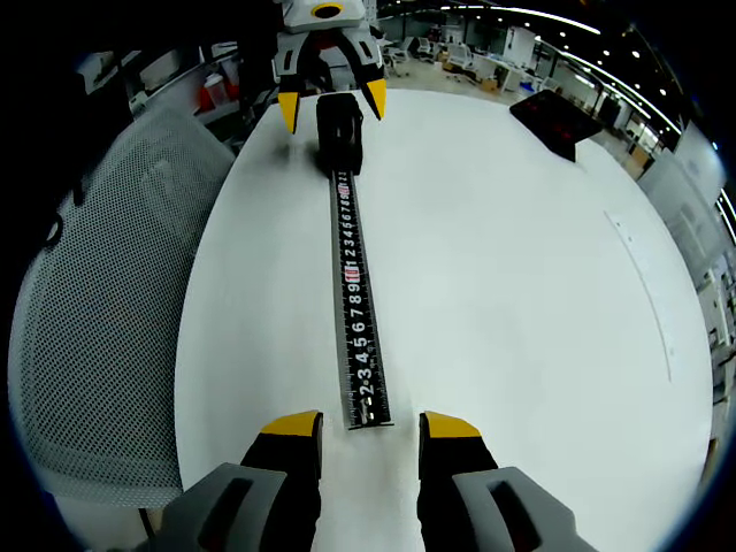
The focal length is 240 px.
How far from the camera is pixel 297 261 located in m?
0.189

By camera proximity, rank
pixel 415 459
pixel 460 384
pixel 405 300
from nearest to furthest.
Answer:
1. pixel 415 459
2. pixel 460 384
3. pixel 405 300

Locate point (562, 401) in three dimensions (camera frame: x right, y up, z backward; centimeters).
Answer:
(15.3, -8.7, -13.5)

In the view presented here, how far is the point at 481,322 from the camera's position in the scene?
0.166 meters

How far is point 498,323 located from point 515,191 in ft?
0.591

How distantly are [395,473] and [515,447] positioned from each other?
8.7 cm

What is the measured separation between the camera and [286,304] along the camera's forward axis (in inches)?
6.79

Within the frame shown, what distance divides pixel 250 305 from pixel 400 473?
6.29 inches

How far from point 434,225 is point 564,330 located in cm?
15.2

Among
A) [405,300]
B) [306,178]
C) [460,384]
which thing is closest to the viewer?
[460,384]

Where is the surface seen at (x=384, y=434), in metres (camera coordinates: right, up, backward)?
(0.009, -0.088, -0.132)

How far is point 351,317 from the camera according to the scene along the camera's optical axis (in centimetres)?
15.9

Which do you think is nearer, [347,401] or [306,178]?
[347,401]

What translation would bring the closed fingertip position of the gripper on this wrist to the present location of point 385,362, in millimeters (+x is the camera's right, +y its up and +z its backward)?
(6, 16, -28)

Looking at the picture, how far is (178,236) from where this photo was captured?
0.673ft

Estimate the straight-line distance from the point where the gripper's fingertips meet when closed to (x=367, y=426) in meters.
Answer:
0.016

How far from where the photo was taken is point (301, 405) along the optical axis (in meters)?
0.141

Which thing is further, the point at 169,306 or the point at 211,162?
the point at 211,162

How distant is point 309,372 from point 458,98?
0.597 metres

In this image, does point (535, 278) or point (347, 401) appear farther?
point (535, 278)

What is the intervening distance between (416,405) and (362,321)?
6.5cm

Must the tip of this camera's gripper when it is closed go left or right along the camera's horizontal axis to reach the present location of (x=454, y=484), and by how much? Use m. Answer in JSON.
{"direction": "right", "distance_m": 0.021}

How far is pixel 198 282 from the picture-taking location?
18.1 cm

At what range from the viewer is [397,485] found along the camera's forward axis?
0.382 ft

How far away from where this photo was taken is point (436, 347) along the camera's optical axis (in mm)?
158

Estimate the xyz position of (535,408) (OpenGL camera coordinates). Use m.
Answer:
(0.122, -0.086, -0.135)

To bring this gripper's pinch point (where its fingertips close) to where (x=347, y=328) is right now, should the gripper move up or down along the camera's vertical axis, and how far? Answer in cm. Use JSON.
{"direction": "up", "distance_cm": 3.9}
